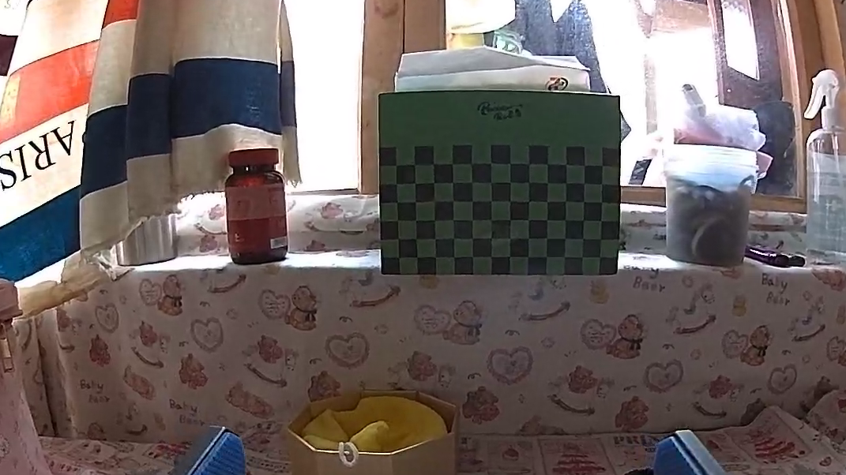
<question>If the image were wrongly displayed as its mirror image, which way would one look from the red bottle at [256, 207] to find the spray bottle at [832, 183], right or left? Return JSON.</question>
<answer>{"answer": "left"}</answer>
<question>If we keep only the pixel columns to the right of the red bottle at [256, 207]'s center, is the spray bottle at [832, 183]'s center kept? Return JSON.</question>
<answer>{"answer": "yes"}</answer>
